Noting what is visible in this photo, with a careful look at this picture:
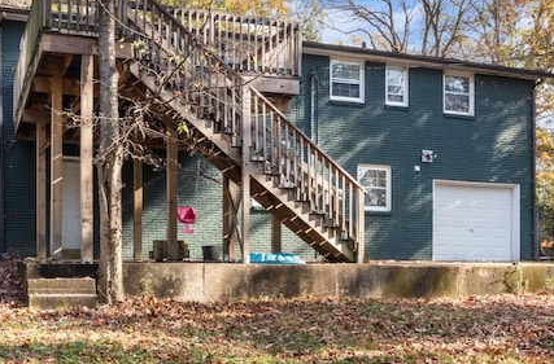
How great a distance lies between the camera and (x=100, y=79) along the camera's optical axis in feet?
33.0

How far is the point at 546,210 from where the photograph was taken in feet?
88.3

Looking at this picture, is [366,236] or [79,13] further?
[366,236]

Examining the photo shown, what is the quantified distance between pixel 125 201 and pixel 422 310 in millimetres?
8385

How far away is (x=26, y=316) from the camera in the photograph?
8.72 metres

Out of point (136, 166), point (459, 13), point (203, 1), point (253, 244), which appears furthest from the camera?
point (459, 13)

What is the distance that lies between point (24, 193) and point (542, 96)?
768 inches

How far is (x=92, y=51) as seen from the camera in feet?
33.8

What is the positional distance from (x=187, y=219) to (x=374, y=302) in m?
7.12

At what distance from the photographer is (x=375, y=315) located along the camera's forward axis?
9.81 m

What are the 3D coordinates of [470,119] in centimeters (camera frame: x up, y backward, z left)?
(169, -2004, -523)

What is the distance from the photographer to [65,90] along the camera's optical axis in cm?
1206

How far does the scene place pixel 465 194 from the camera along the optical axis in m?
20.1

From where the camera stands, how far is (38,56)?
10531 mm

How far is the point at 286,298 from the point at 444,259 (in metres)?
9.59

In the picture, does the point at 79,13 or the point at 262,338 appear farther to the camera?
the point at 79,13

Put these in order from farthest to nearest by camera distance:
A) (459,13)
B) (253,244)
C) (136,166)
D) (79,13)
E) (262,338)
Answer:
(459,13) → (253,244) → (136,166) → (79,13) → (262,338)

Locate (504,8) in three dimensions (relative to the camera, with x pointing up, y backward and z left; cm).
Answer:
(760, -3217, -992)

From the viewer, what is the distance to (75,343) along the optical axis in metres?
7.42

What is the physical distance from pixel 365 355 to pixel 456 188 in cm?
1305

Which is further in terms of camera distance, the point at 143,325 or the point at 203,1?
the point at 203,1

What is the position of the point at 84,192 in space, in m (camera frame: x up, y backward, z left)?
(-0.14, -10.26, 2.67)

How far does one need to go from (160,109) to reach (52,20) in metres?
1.92
